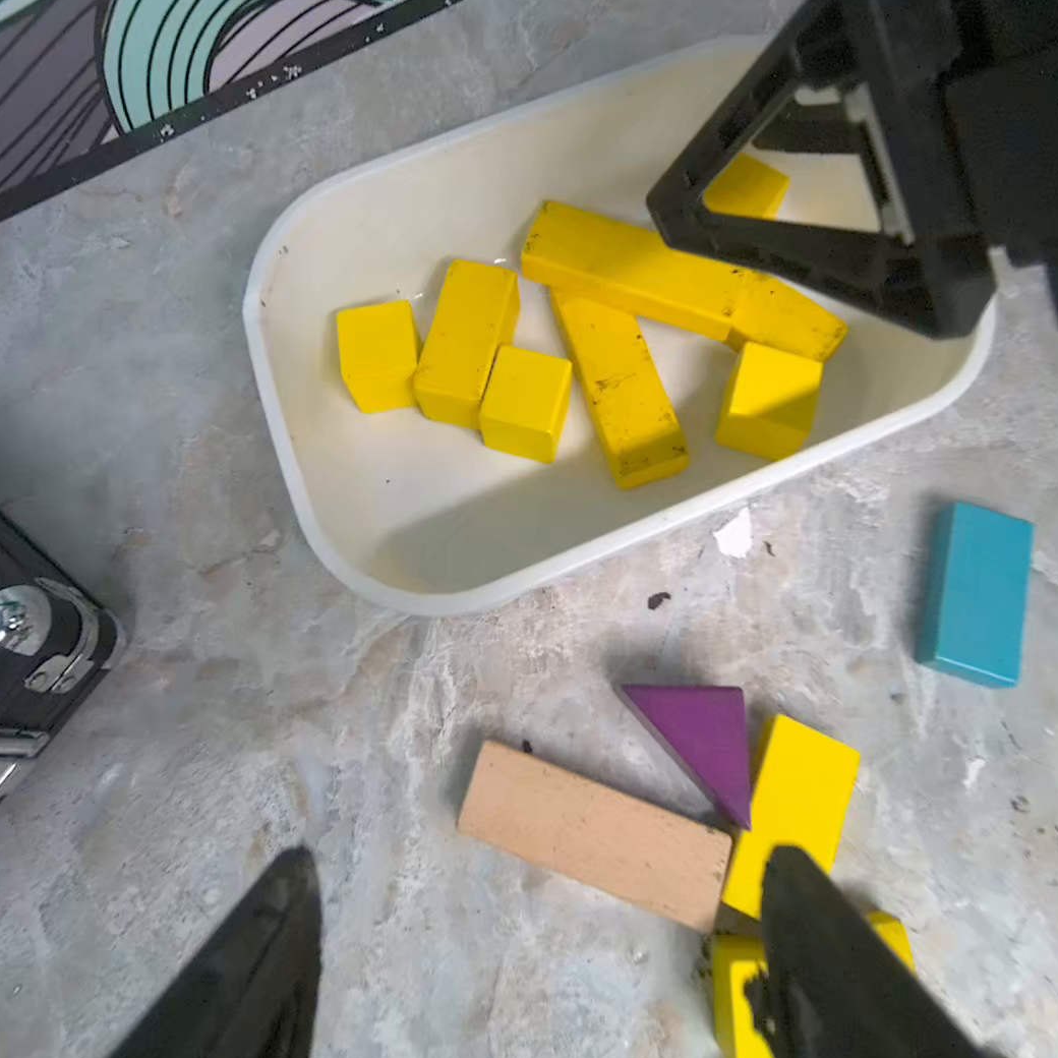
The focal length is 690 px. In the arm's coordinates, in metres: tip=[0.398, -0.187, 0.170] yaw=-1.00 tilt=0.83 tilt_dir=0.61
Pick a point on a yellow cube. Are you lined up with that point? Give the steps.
Yellow cube: at (526, 404)
Going straight down, the gripper lands at: (561, 804)
Error right in the picture ≈ -0.011 m
Error up in the picture ≈ 0.132 m
Picture right, in the arm's axes = (cos(yaw), sin(yaw)) = (cos(-1.00), sin(-1.00)) = (0.540, -0.841)
Picture up, in the arm's axes = (-sin(yaw), cos(yaw)) = (0.841, 0.540)
Move = error right · picture right + error up · picture up = -0.011 · (0.540, -0.841) + 0.132 · (0.841, 0.540) = (0.105, 0.081) m
Goal = tip + move = (0.398, -0.187) + (0.105, 0.081) = (0.503, -0.106) m
Distance to move = √(0.105² + 0.081²) = 0.133 m
Lined up (within 0.02 m)? 0.133 ≥ 0.02, so no
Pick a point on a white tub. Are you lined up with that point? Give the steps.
White tub: at (438, 523)
Going straight down, the gripper lands at: (561, 804)
Error right in the picture ≈ -0.047 m
Error up in the picture ≈ 0.098 m
Picture right, in the arm's axes = (cos(yaw), sin(yaw)) = (cos(-1.00), sin(-1.00)) = (0.540, -0.841)
Picture up, in the arm's axes = (-sin(yaw), cos(yaw)) = (0.841, 0.540)
Move = error right · picture right + error up · picture up = -0.047 · (0.540, -0.841) + 0.098 · (0.841, 0.540) = (0.057, 0.092) m
Goal = tip + move = (0.398, -0.187) + (0.057, 0.092) = (0.455, -0.095) m
Distance to move = √(0.057² + 0.092²) = 0.108 m
Lined up (within 0.02 m)? 0.108 ≥ 0.02, so no
